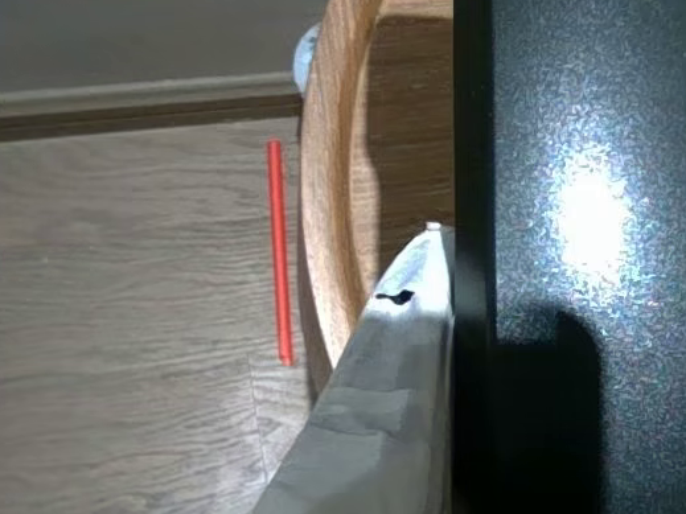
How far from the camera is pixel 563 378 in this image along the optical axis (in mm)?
86

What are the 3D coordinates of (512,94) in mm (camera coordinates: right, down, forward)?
(19, -18, 93)

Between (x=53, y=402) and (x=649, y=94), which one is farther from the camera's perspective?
(x=53, y=402)

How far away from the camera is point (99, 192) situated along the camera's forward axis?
896mm

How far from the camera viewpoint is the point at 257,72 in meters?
0.862

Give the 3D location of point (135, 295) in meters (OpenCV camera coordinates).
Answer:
(-0.189, 0.038, 0.866)

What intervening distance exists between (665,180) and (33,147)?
0.884 metres

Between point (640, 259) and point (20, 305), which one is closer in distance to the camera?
point (640, 259)

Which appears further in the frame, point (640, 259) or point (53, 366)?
point (53, 366)

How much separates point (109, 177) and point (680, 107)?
0.852m

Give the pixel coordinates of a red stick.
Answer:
(278, 254)

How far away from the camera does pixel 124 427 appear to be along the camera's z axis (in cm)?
83.6

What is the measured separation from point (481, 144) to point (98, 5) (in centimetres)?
65.6

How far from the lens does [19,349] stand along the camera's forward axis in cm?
84.7

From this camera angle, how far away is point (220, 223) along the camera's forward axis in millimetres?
894

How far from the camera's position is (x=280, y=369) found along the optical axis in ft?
2.812

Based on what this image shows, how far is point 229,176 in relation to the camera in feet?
2.996

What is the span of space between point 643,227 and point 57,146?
34.63 inches

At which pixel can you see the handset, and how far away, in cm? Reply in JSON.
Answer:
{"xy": [600, 212], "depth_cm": 8.9}
